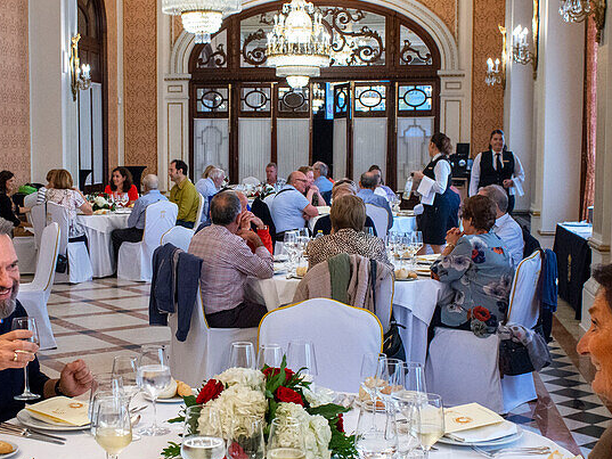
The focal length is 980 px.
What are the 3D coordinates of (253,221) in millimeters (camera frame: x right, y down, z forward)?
(-360, -54, 6634)

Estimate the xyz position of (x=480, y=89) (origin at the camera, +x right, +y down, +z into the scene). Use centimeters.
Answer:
(304, -246, 1773)

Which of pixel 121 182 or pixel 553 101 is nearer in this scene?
pixel 553 101

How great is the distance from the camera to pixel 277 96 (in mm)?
18661

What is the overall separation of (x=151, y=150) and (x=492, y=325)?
44.7 ft

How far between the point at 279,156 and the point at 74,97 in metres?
5.09

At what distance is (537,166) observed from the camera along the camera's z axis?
11.3m

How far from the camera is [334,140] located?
732 inches

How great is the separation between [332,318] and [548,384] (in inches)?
133

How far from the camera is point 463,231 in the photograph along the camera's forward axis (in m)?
5.97

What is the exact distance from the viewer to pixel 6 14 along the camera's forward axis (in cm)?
1337

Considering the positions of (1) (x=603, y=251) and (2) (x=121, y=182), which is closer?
(1) (x=603, y=251)

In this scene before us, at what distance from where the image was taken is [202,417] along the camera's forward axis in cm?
202

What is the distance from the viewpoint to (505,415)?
5761mm

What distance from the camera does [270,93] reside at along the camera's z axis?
18.7 metres

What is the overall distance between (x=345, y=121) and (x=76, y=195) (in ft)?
26.6

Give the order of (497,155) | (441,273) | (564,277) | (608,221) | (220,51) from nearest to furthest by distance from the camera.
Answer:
1. (441,273)
2. (608,221)
3. (564,277)
4. (497,155)
5. (220,51)

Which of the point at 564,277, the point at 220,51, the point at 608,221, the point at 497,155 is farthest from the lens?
the point at 220,51

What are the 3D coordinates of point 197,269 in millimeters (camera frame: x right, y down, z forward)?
(-605, 222, 5411)

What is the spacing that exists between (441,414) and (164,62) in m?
16.7

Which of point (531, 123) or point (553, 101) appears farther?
point (531, 123)

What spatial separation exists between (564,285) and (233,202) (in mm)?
5114

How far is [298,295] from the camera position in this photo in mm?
5280
